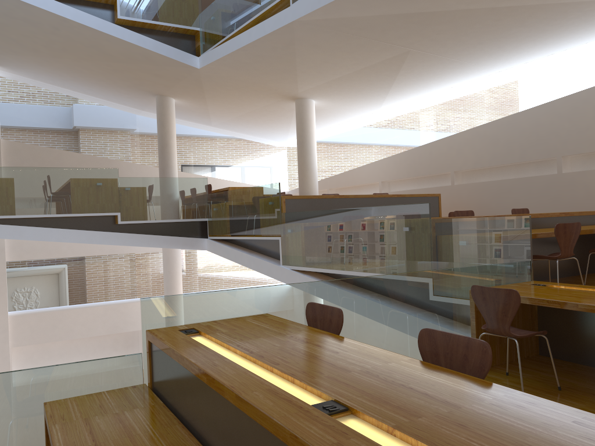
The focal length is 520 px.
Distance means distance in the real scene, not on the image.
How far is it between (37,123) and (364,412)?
1313 cm

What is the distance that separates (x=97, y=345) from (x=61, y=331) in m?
1.11

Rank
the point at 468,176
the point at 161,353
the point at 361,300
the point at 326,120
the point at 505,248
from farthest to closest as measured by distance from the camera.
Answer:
the point at 326,120
the point at 468,176
the point at 505,248
the point at 361,300
the point at 161,353

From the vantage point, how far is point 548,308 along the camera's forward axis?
4.14 metres

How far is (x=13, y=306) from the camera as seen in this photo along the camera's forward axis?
40.0ft

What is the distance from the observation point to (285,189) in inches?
624

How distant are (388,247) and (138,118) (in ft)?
32.9

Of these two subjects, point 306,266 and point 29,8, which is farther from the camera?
point 29,8

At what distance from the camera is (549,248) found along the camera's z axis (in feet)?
19.9

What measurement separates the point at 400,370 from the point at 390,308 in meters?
1.80

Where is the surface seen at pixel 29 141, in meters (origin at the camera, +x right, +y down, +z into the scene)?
(-6.46, -1.97, 12.44)

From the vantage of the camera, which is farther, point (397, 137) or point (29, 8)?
point (397, 137)

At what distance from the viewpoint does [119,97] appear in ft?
42.1

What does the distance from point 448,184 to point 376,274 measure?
505 cm

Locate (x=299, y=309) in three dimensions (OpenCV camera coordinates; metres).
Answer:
(0.01, 0.57, 3.40)

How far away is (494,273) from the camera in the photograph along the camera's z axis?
4.13 meters

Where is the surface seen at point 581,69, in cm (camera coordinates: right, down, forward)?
(426, -231, 774)

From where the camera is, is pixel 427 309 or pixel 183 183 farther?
pixel 183 183

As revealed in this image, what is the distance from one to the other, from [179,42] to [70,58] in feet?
7.95

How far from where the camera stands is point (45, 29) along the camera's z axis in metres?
9.22

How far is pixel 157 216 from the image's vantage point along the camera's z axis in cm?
923

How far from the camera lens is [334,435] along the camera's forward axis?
4.50ft

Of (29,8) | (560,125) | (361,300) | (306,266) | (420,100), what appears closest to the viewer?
(361,300)
